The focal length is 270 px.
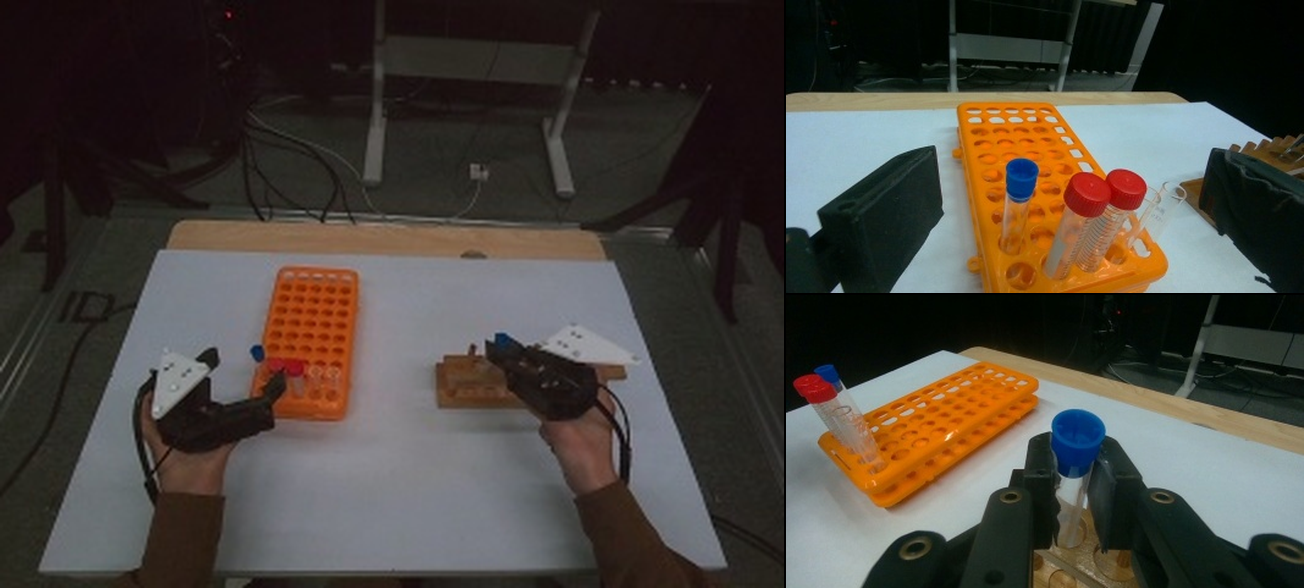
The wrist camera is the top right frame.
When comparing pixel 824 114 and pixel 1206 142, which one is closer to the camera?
pixel 824 114

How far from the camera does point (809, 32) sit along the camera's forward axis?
1055 mm

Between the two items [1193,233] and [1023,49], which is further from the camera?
[1023,49]

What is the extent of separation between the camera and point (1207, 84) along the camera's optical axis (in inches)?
47.78

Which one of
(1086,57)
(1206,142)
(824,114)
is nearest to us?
(824,114)

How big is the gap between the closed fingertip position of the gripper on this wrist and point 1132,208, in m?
0.045

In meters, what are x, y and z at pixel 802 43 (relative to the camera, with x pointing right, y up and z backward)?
(-0.970, 0.415, -1.056)

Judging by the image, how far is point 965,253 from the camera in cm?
21.6

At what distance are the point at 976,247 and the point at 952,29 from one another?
1551mm

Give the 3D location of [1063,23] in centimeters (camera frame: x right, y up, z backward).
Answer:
(15.3, 100.8, -214.1)

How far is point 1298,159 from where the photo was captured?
0.265 m

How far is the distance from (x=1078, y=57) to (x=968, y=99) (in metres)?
2.111

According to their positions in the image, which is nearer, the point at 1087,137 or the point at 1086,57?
the point at 1087,137

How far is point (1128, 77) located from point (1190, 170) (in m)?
2.518

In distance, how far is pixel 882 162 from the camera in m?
0.280

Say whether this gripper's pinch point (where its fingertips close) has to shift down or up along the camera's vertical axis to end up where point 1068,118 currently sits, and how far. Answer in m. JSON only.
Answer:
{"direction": "up", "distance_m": 0.053}

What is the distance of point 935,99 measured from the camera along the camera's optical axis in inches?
17.55

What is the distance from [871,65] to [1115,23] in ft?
6.499

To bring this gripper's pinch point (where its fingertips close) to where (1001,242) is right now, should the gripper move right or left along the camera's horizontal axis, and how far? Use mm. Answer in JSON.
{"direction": "left", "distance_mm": 37}

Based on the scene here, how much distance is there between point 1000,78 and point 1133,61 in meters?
1.477

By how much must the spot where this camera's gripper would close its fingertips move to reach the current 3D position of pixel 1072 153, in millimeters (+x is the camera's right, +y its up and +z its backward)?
(27, -1, -242)

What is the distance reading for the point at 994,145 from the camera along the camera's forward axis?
262 millimetres

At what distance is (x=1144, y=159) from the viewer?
37.8 cm

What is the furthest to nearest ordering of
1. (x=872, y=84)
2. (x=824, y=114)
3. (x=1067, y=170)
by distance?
(x=872, y=84) > (x=824, y=114) > (x=1067, y=170)

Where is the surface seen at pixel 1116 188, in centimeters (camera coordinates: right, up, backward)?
(3.4, -2.0, -12.8)

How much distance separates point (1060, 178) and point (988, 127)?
0.100 metres

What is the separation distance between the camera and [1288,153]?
0.866 feet
